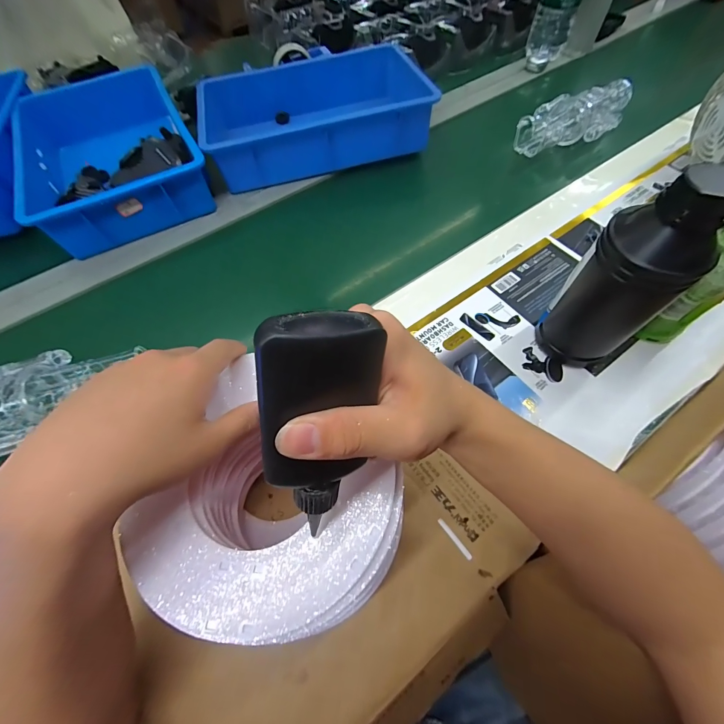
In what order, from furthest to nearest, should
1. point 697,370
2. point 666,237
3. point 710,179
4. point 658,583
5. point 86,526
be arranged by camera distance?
1. point 697,370
2. point 666,237
3. point 710,179
4. point 658,583
5. point 86,526

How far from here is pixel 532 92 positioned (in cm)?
82.1

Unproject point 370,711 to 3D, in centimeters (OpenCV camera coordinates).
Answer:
(0.7, 29.6, 28.2)

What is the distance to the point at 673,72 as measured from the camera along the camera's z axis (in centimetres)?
106.4

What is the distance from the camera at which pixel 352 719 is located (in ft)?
0.92

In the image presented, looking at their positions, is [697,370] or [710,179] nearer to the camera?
[710,179]

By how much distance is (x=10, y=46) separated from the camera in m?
0.76

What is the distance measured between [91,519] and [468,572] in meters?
0.31

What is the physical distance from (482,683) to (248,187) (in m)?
0.79

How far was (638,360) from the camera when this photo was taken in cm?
42.1

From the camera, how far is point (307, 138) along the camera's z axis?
1.829 ft

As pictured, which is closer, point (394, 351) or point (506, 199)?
point (394, 351)

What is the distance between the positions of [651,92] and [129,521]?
68.41 inches

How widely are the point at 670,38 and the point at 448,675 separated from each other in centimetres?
168.6

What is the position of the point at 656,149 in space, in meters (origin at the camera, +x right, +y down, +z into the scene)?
(0.546, -0.394, 0.617)

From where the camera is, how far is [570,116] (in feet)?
1.99

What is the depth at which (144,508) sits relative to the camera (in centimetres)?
23.1

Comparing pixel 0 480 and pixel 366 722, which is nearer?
pixel 0 480

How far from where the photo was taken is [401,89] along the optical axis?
719 mm

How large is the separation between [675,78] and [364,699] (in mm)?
1753

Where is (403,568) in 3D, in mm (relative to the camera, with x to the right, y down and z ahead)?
(41, 206, 332)

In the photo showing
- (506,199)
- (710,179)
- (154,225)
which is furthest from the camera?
(506,199)

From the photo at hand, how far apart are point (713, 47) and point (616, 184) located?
3.292 ft
